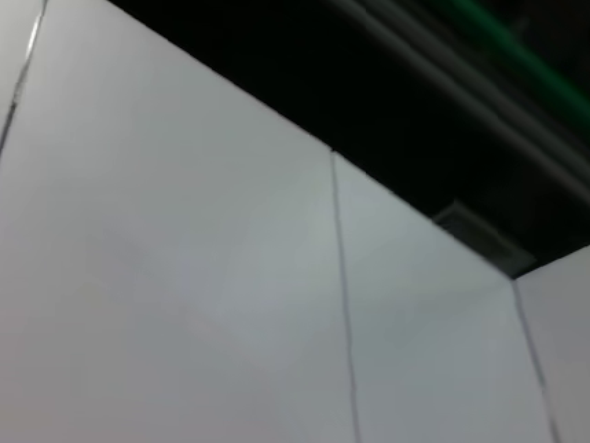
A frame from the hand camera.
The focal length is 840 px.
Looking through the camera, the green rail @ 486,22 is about 254.7 cm away.
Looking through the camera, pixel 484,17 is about 254.9 cm away.
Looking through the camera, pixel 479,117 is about 257.7 cm away.
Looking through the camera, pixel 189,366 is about 66.1 cm away.
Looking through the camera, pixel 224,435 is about 65.4 cm away.
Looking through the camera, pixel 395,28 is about 237.1 cm away.
